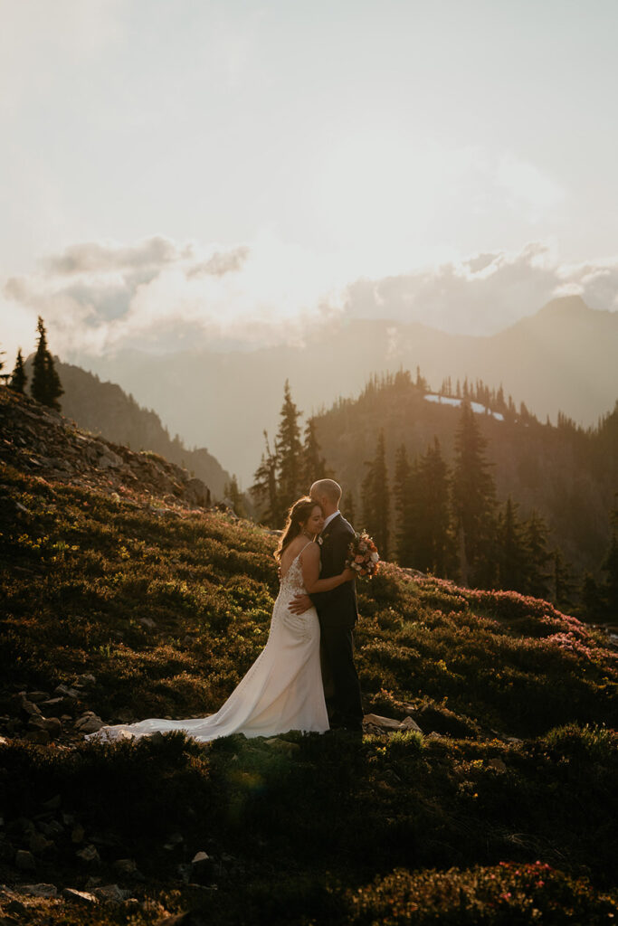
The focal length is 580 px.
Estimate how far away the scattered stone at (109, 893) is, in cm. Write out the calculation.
Edge pixels: (93, 891), (129, 894)
Real span ≈ 32.3 cm
Apparent span = √((129 - 93)² + (894 - 891)²) = 36 px
Depth = focal length · real span / apparent span = 580 · 32.3 / 36 = 520.4 cm
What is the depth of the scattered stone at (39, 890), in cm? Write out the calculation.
Edge pixels: (20, 888), (58, 892)
Real span ≈ 32.7 cm
Apparent span = √((58 - 20)² + (892 - 888)²) = 38 px
Depth = focal length · real span / apparent span = 580 · 32.7 / 38 = 499.1 cm
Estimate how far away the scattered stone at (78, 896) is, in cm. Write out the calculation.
Edge pixels: (62, 892), (98, 900)
Real span ≈ 31.3 cm
Apparent span = √((98 - 62)² + (900 - 892)²) = 37 px
Depth = focal length · real span / apparent span = 580 · 31.3 / 37 = 490.6 cm
